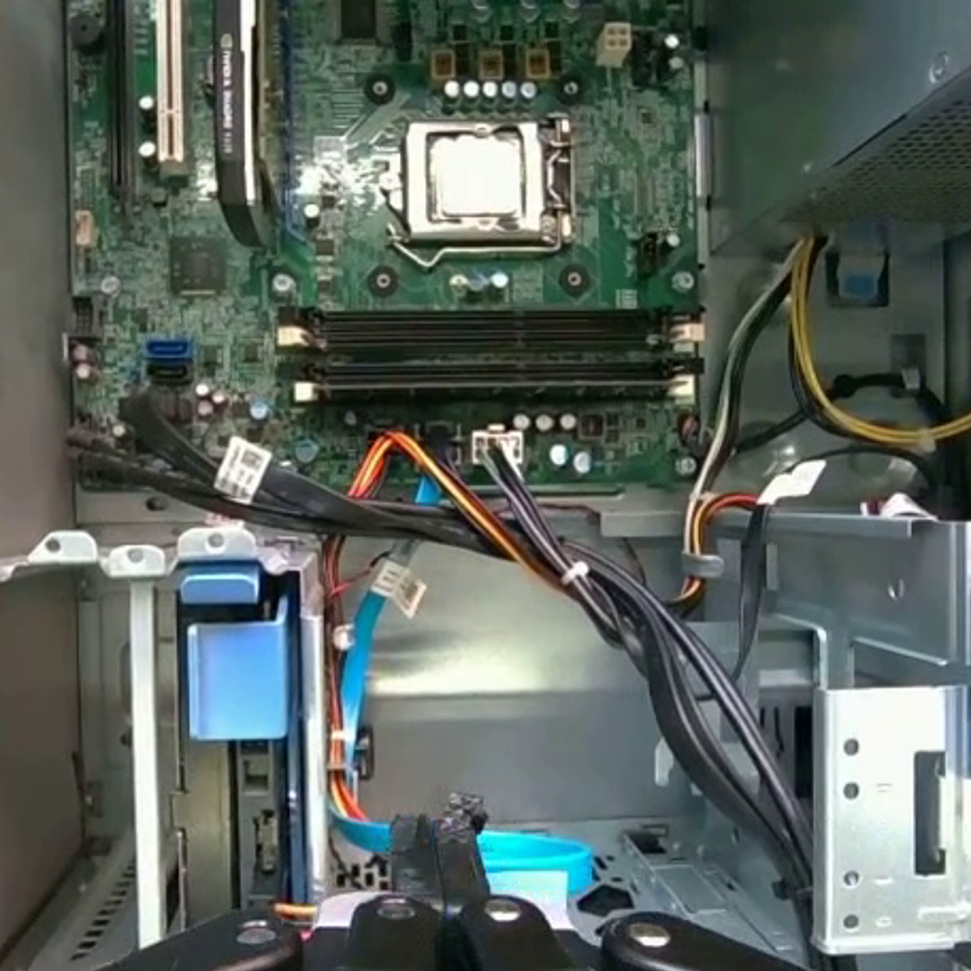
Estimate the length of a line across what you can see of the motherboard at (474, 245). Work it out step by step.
Actual span ~ 24.4 cm
Endpoints: (73, 245), (697, 245)
Span in pixels = 697 - 73 = 624 px
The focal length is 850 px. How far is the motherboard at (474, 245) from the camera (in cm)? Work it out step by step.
Distance = focal length * actual span / span in pixels = 850 * 24.4 / 624 = 33.2 cm
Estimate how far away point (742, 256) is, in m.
0.343
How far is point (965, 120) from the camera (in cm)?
22.2
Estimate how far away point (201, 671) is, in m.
0.189
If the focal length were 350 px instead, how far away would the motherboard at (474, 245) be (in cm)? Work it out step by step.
Distance = focal length * actual span / span in pixels = 350 * 24.4 / 624 = 13.7 cm
